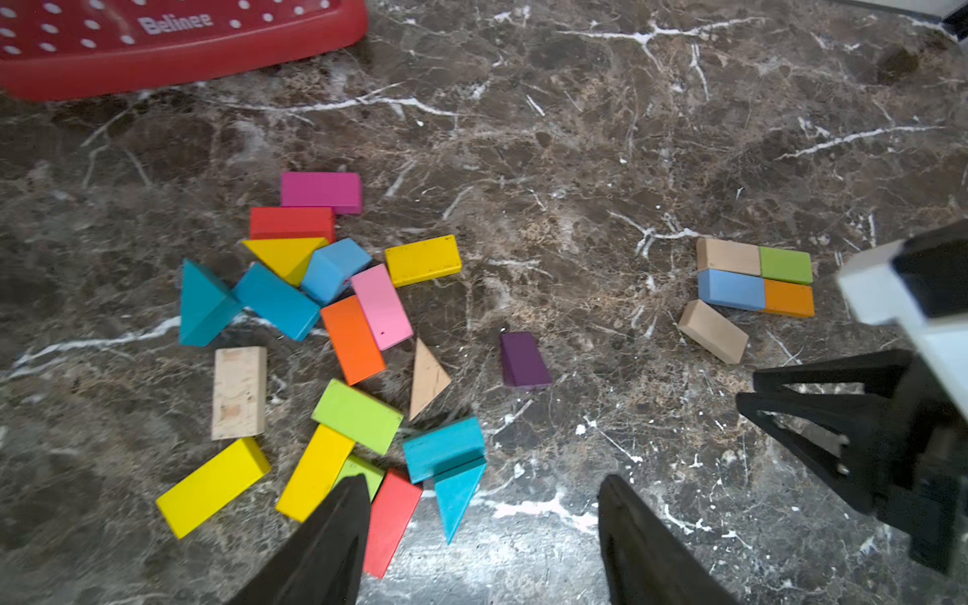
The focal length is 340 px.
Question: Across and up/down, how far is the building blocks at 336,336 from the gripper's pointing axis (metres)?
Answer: 0.111 m to the left, then 0.051 m down.

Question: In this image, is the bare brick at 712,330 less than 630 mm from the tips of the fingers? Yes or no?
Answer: Yes.

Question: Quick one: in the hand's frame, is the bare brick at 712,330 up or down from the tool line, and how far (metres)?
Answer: 0.076 m down.

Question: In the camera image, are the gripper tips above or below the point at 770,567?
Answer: Above.

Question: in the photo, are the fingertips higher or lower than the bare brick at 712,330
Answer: Lower.

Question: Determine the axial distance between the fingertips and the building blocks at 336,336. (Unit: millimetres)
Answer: 159 mm.

